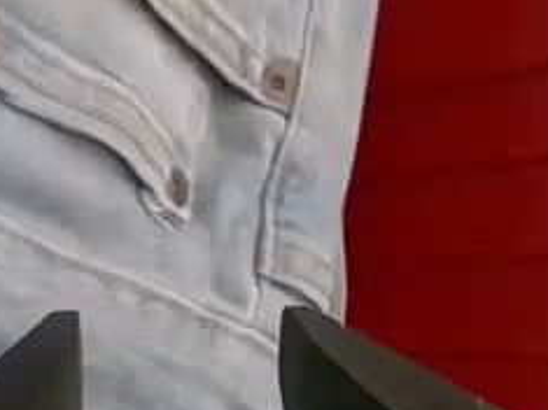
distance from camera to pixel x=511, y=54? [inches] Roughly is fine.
10 inches
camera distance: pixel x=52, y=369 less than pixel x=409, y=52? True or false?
true
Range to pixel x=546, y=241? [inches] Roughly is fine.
9 inches
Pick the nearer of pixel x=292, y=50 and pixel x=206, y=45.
pixel x=206, y=45
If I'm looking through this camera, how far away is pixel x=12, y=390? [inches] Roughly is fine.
3 inches
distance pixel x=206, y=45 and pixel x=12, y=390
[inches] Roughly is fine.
5 inches
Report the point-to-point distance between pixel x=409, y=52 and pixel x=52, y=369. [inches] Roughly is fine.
9 inches
